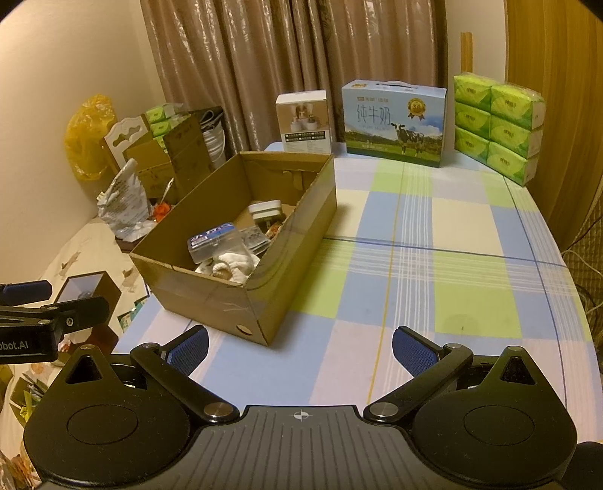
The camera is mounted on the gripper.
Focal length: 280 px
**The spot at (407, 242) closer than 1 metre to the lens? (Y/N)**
Y

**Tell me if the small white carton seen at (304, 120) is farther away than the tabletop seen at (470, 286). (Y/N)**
Y

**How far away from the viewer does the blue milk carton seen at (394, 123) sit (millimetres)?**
644 millimetres

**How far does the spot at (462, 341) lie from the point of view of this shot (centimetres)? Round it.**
34 centimetres

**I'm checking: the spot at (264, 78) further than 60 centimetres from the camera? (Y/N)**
Y

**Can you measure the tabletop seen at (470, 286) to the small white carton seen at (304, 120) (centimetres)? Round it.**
56 centimetres

